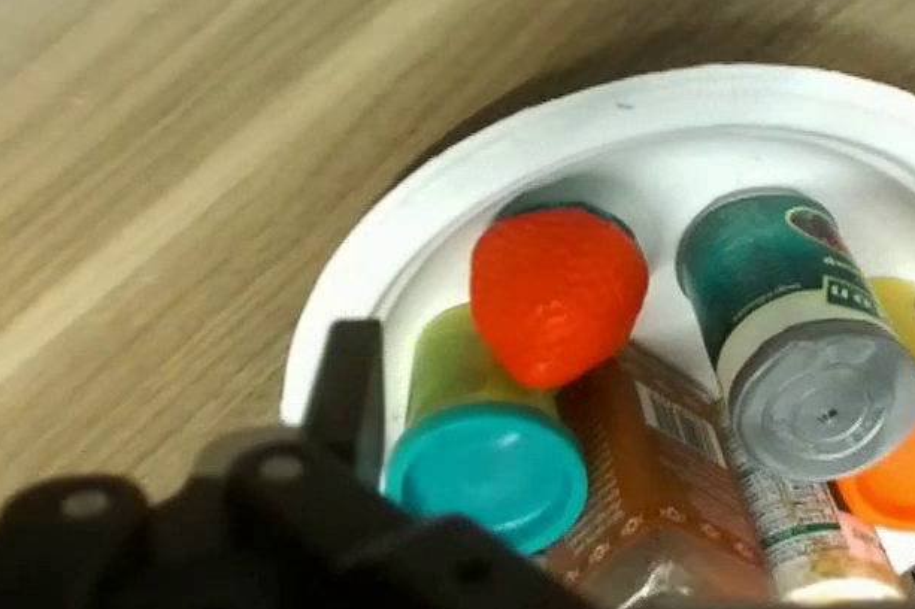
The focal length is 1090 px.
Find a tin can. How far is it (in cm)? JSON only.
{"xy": [823, 385], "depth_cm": 23.9}
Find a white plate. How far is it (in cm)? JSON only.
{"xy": [697, 132], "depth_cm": 26.8}
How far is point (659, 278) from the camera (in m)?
0.309
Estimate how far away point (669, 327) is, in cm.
31.8
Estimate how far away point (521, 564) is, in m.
0.093
